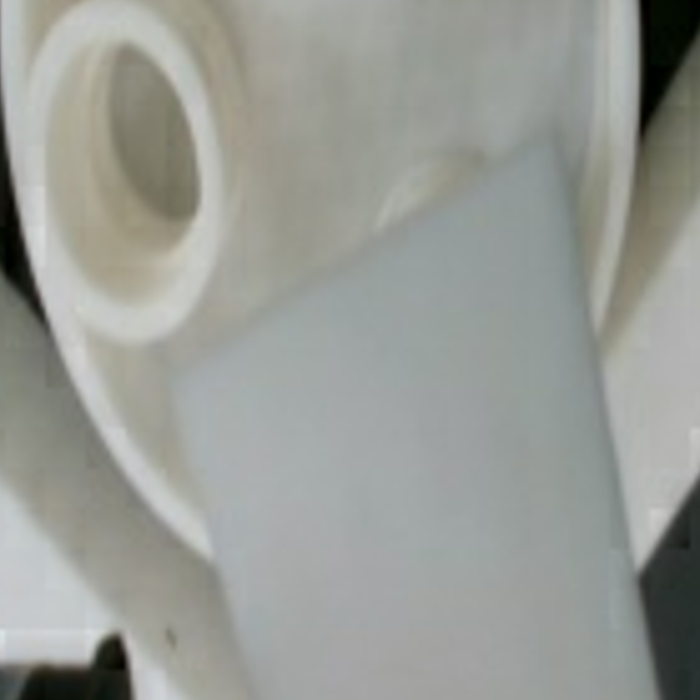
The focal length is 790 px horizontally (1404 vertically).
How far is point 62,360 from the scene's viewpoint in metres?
0.17

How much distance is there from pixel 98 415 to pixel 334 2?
5.8 cm

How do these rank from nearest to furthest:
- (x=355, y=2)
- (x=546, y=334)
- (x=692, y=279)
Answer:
(x=546, y=334)
(x=692, y=279)
(x=355, y=2)

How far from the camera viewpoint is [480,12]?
142 mm

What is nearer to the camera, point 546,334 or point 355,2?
point 546,334

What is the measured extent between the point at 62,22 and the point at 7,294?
53 mm

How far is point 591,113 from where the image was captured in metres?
0.13

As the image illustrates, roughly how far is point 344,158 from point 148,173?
3.7 cm

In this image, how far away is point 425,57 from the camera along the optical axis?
146mm

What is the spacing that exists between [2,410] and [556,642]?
0.12 meters

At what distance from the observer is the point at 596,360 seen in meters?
0.07

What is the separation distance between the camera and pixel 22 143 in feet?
0.43

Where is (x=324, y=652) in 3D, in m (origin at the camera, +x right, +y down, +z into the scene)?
(-0.002, 0.015, 0.072)

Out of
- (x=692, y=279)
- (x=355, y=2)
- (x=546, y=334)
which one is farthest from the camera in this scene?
(x=355, y=2)

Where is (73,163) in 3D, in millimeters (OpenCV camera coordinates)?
(-47, -18, 139)

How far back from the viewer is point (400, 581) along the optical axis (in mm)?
70

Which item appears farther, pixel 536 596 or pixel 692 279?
pixel 692 279

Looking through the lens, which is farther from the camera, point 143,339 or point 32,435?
point 32,435

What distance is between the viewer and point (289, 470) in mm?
69

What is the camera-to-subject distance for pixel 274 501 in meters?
0.07

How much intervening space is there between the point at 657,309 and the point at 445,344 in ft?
0.24

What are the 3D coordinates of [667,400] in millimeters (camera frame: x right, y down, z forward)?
(53, 5, 130)

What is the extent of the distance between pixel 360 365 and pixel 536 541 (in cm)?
1.8
